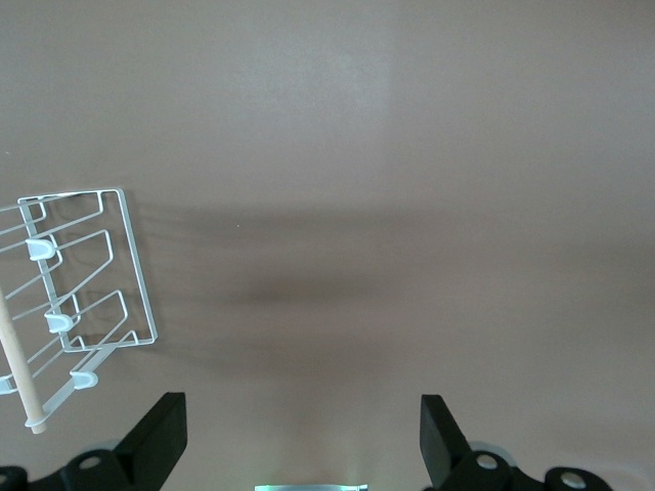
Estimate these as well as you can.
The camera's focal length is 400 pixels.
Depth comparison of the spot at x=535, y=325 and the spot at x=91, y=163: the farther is the spot at x=535, y=325.
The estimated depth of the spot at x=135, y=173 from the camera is 0.524 m.
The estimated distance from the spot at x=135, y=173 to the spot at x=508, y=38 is 0.509 m.
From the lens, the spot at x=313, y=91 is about 0.504 m away.
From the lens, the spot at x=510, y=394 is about 0.637 m away.
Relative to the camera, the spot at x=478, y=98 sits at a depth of 0.511 m.
